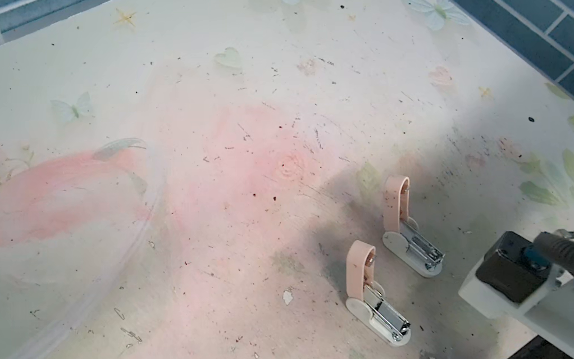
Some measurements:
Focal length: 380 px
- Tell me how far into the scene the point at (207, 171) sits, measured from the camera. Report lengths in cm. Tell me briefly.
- Roughly 39.4 cm.
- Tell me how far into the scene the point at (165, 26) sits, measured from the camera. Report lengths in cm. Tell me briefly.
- Roughly 48.0 cm.
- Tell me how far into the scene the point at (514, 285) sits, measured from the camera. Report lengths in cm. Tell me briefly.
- Roughly 26.5 cm.
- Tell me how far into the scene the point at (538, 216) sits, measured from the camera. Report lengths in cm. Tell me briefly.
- Roughly 50.4 cm.
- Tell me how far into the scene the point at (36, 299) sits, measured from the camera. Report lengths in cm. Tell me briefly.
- Roughly 28.0 cm.
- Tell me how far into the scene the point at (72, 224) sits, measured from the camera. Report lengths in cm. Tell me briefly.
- Roughly 32.1 cm.
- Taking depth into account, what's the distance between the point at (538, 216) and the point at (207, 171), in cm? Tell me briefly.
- About 40.2 cm apart.
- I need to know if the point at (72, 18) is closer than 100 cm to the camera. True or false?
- true
